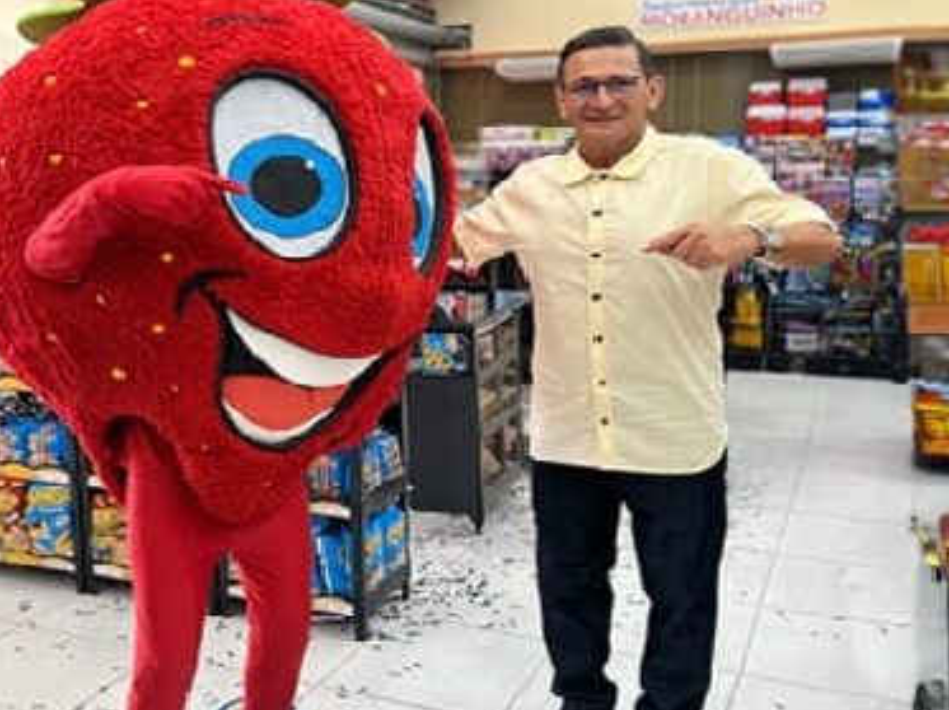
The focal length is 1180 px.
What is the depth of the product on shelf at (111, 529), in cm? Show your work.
Edges: (101, 490), (105, 564)
Physical size ≈ 24.0 cm
Apparent size = sqrt((105 - 101)^2 + (564 - 490)^2) = 74 px
Distance from the camera = focal length * physical size / apparent size = 1180 * 24.0 / 74 = 382.7 cm
